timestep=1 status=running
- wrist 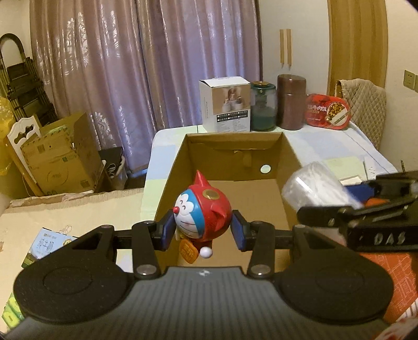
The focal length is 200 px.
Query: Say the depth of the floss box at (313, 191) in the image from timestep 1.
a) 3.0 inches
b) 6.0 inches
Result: b) 6.0 inches
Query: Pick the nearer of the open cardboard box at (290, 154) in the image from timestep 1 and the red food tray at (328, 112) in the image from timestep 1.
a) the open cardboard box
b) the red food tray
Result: a) the open cardboard box
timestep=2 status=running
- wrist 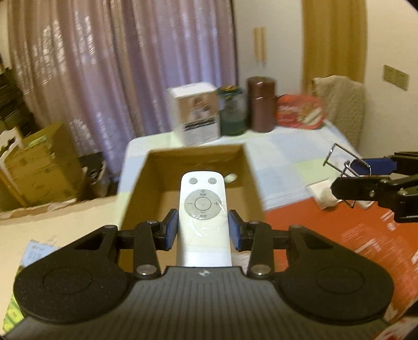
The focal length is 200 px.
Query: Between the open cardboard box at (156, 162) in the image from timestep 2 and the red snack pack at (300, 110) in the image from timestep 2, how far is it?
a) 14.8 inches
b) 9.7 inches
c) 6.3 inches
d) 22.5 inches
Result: d) 22.5 inches
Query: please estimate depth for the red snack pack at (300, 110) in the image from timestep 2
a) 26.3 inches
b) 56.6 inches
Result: a) 26.3 inches
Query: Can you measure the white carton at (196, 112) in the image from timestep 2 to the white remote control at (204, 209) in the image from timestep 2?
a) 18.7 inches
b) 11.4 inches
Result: a) 18.7 inches
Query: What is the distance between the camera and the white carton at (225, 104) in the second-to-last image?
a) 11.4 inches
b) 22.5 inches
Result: b) 22.5 inches
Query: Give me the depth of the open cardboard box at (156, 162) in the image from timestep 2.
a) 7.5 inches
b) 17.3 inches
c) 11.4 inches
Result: b) 17.3 inches
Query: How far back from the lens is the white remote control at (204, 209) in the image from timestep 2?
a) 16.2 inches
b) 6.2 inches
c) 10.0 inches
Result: b) 6.2 inches
